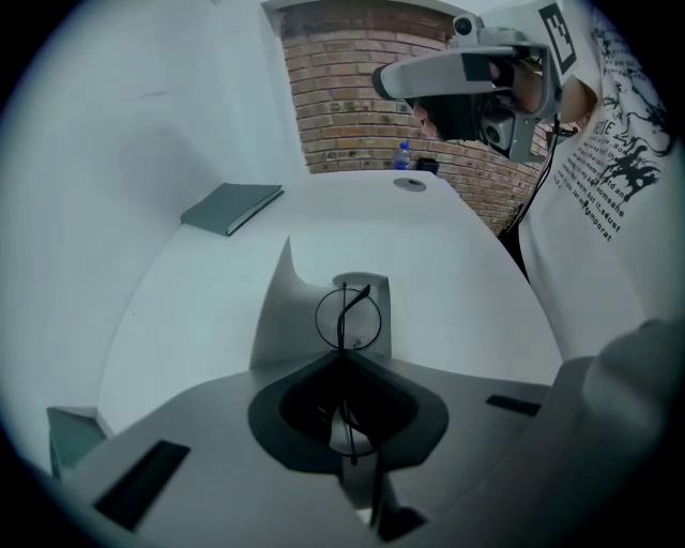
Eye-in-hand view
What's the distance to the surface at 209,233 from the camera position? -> 0.240 m
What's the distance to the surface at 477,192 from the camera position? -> 0.936 m
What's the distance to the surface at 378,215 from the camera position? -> 0.231 m
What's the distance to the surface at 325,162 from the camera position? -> 0.814 m
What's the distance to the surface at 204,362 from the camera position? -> 0.112 m
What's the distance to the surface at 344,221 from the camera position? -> 0.227 m
